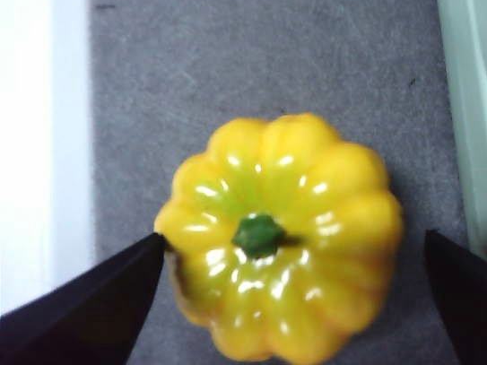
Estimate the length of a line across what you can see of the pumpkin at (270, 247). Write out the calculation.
Physical size: about 6.6 cm
Edge pixels: (196, 323), (369, 149)
Size in pixels = sqrt((369 - 196)^2 + (323 - 149)^2) = 245 px
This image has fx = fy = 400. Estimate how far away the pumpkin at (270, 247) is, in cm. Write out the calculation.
Depth = focal length * physical size / size in pixels = 400 * 6.6 / 245 = 10.8 cm
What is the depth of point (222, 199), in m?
0.111
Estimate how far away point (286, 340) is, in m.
0.098
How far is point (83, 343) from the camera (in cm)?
8.4
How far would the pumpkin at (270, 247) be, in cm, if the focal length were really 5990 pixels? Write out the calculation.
Depth = focal length * physical size / size in pixels = 5990 * 6.6 / 245 = 161.4 cm
